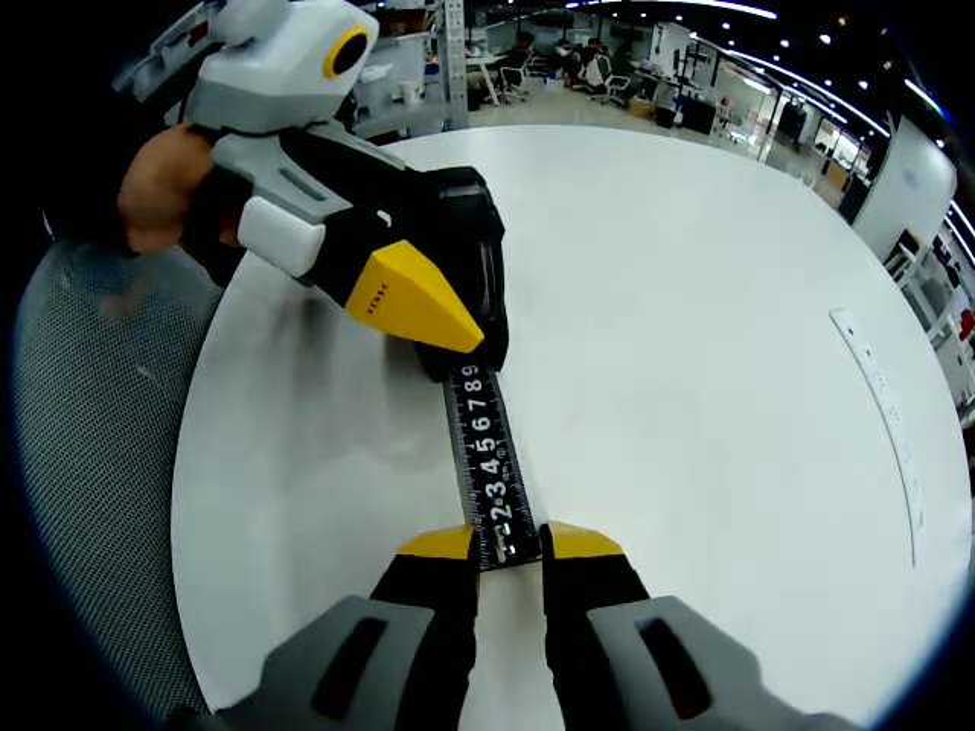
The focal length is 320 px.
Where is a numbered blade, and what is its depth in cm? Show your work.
Position in the image: (498, 513)
Endpoints: (459, 472), (515, 457)
Size in the image = √((515 - 459)² + (472 - 457)²) = 58 px
True size ≈ 2.2 cm
Depth = focal length × true size / size in the image = 320 × 2.2 / 58 = 12.1 cm
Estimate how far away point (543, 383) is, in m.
0.162
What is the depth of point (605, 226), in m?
0.236
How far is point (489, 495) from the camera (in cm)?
11.5
